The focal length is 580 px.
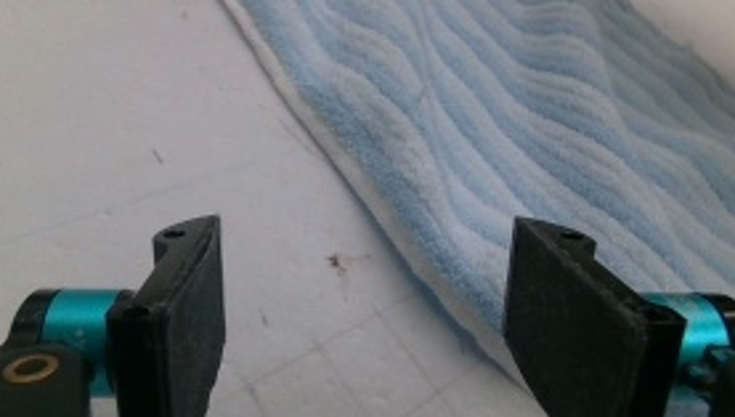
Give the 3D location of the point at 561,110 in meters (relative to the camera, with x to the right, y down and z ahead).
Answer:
(0.074, -0.038, 0.233)

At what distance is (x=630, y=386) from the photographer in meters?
0.073

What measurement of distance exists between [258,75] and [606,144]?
0.429 ft

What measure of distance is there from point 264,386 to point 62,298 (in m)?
0.060

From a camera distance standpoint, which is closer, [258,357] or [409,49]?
[258,357]

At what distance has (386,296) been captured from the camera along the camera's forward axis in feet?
0.501

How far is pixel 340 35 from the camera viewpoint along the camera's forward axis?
22.5cm

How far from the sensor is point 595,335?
0.265ft

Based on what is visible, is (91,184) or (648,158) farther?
(648,158)

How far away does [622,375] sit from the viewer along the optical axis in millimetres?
75

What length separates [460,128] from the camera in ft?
0.692

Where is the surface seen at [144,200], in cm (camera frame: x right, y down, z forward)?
(-5.8, -0.2, 14.6)

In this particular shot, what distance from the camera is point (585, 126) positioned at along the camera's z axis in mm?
229

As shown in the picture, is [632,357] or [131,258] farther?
[131,258]

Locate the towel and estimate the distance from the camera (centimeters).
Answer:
(569, 86), 24.2 centimeters

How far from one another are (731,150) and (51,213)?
0.841 ft

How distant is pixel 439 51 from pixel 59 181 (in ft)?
0.514

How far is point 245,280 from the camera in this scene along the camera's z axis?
141mm
